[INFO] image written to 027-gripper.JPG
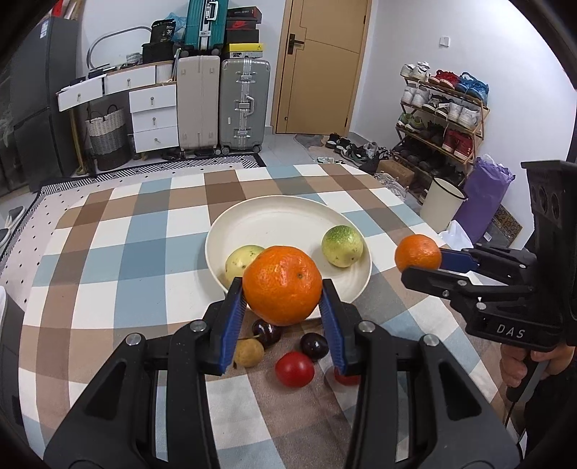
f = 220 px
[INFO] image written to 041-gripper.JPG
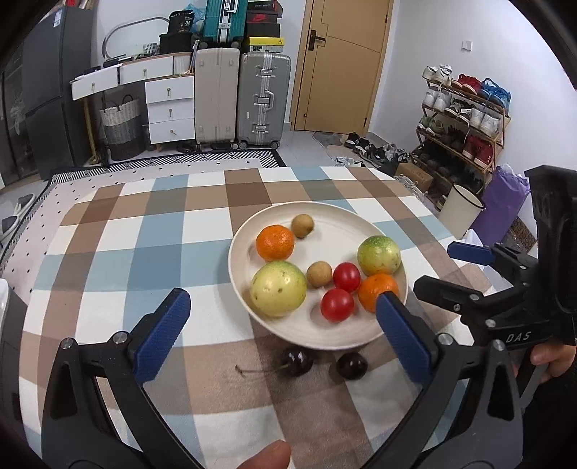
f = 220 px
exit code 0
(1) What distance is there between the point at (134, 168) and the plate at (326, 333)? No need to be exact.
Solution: Roughly 75 inches
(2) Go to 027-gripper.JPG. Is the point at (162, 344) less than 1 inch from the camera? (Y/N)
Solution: N
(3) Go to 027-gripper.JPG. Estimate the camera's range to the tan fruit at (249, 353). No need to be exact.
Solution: Roughly 7 inches
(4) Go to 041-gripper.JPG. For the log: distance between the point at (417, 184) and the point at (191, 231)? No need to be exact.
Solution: Roughly 71 inches
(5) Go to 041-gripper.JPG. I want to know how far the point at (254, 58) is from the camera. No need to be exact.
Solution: Roughly 51 inches
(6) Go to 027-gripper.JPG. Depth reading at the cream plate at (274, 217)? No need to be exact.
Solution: Roughly 15 inches
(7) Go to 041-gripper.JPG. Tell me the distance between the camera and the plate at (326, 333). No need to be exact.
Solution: Roughly 8 inches
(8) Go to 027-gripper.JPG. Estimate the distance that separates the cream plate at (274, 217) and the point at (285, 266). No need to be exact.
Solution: Roughly 10 inches
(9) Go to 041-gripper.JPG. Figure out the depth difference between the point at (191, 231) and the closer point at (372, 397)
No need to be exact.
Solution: Roughly 6 inches
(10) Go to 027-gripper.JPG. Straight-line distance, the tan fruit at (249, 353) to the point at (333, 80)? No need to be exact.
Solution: Roughly 123 inches
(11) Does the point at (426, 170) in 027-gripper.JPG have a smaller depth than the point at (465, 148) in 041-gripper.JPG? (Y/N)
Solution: N
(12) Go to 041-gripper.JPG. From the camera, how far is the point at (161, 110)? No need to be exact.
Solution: Roughly 56 inches
